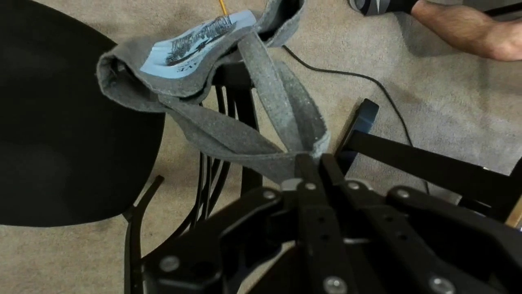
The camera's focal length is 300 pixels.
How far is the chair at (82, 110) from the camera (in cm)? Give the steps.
Real size ≈ 43.4 cm
Opposite edges: (82, 22), (82, 223)
Size in the image = 223 − 22 = 201 px
Distance = focal length × real size / size in the image = 300 × 43.4 / 201 = 64.8 cm
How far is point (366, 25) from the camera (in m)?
1.24
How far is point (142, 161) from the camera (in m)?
0.68
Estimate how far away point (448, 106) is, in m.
1.43
